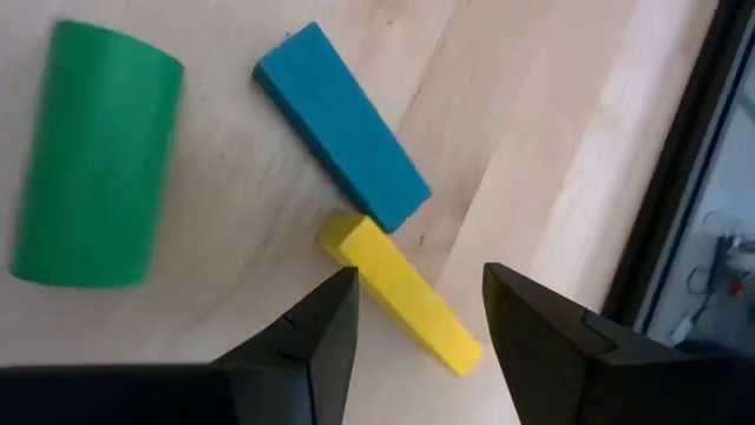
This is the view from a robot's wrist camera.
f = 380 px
Which is horizontally closer to the right edge of the image, the green cylinder at column 111, row 83 or the yellow bar? The yellow bar.
Ranked by vertical place in the image, with rank 1 nearest the top edge, which of the yellow bar or the green cylinder at column 111, row 83 has the higher-numbered rank? The yellow bar.
If a divider were set up midway between the yellow bar and the green cylinder at column 111, row 83, which compartment would the green cylinder at column 111, row 83 end up in, from the camera's view: left or right? Left.
